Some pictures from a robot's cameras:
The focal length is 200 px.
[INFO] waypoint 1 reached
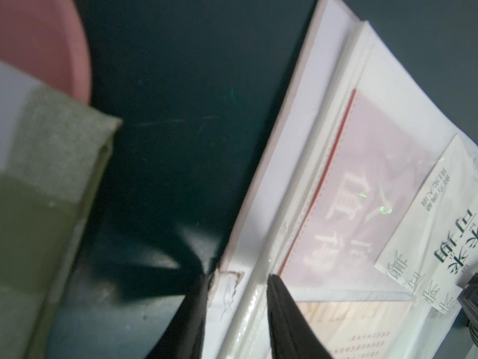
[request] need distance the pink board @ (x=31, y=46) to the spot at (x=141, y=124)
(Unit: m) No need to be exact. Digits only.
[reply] 0.03
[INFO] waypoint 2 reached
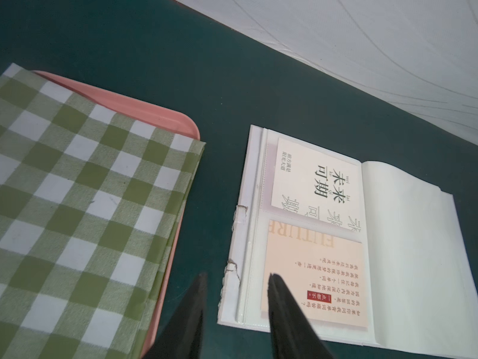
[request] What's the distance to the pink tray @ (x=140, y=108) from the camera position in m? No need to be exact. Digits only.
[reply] 0.25
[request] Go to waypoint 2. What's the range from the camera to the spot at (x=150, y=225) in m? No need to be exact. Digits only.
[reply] 0.21
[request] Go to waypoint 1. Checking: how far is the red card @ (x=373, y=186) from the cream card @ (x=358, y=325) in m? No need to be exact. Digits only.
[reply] 0.11
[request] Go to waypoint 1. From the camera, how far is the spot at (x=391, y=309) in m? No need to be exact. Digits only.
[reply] 0.17
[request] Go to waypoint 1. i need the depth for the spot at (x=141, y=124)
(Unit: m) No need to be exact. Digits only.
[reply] 0.06
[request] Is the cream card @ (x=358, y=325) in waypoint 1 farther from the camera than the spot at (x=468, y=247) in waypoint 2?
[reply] no
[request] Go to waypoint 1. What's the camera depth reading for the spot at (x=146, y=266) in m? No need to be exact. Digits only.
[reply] 0.08
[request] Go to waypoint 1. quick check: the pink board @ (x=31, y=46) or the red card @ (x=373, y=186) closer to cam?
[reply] pink board
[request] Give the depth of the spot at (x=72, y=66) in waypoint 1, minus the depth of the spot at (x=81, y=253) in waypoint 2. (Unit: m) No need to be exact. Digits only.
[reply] -0.14
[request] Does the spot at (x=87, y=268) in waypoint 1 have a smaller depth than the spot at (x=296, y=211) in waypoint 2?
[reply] yes
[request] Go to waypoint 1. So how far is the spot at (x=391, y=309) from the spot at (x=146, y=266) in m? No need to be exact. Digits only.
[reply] 0.20
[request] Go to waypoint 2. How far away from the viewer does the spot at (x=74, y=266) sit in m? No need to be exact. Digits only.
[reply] 0.19
